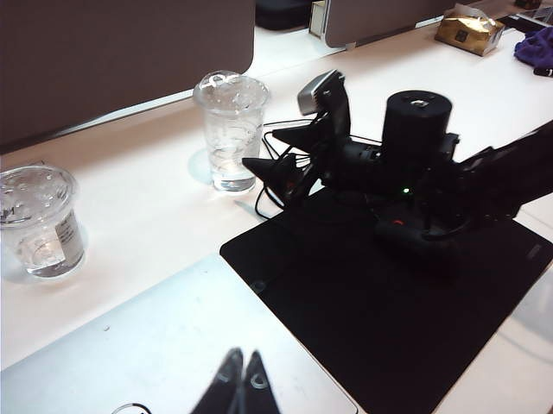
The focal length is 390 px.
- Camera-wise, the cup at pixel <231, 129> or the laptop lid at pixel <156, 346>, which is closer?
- The laptop lid
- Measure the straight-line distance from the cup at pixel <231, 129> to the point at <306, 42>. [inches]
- 23.7 inches
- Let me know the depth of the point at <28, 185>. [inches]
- 15.6 inches
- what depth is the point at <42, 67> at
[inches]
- 21.4 inches
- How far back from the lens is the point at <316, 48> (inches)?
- 37.6 inches
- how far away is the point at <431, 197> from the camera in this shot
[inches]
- 15.9 inches
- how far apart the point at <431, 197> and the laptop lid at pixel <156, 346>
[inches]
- 12.2 inches
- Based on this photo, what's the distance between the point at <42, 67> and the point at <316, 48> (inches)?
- 24.2 inches
